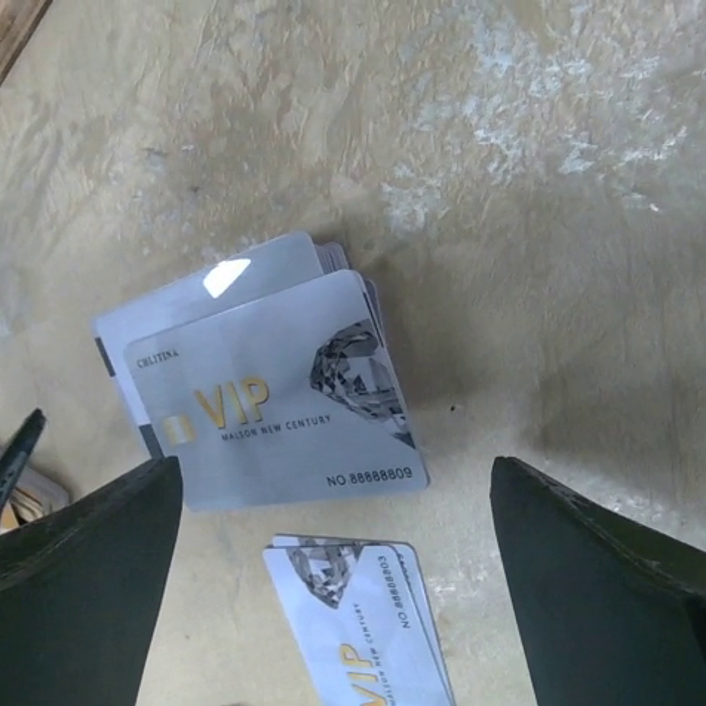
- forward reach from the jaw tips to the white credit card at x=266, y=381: 2.6 centimetres
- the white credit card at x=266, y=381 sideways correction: 1.7 centimetres to the left
